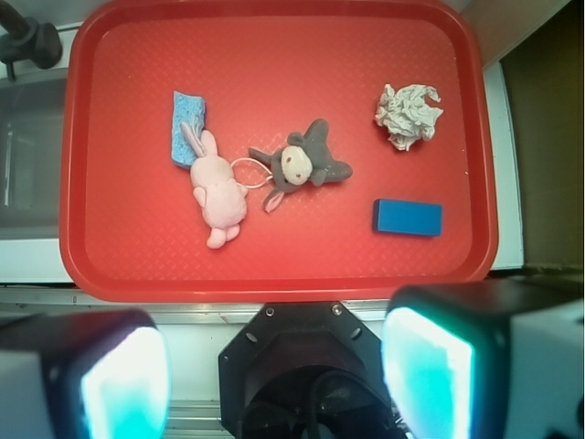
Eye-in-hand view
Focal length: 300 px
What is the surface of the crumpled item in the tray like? It is covered in uneven folds and wrinkles.
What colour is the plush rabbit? The plush rabbit is pink.
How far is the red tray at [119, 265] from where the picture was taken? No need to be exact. approx. 0.28 m
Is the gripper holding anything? No, the gripper isn't holding anything.
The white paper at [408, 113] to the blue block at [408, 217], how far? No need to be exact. approx. 0.09 m
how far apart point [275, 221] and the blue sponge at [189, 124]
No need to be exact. approx. 0.12 m
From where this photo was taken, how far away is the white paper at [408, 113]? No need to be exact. approx. 0.26 m
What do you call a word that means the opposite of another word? A word with the opposite meaning is called an antonym.
